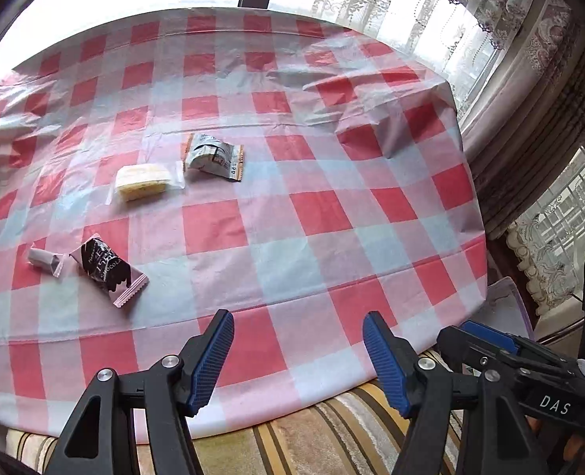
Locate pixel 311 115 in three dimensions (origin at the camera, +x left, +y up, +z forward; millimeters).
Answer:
(-30, 196, 354)

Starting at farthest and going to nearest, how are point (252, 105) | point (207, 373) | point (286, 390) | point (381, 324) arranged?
point (252, 105) → point (286, 390) → point (381, 324) → point (207, 373)

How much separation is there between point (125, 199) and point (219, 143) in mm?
117

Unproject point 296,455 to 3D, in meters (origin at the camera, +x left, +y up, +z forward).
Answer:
(-0.001, -0.126, 0.099)

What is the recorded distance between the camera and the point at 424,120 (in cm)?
30.0

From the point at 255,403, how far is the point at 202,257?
0.413 ft

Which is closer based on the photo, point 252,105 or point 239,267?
point 239,267

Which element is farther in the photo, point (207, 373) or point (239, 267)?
point (239, 267)

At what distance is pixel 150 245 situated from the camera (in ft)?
0.630

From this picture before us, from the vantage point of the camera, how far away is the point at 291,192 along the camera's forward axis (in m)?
0.265

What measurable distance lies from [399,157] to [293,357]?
1.022 ft

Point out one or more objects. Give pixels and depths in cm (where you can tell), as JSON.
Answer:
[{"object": "dark chocolate packet", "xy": [109, 270], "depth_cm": 15.0}, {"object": "small pale wrapper", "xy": [46, 260]}, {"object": "crumpled silver packet", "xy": [213, 157], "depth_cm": 23.9}]

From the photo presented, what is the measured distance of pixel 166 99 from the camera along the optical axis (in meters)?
0.303

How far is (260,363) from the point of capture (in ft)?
0.535

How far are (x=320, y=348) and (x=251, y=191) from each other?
0.168 metres

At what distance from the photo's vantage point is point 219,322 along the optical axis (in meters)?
0.100

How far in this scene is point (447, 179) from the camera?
29.7 cm

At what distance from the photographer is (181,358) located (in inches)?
2.93
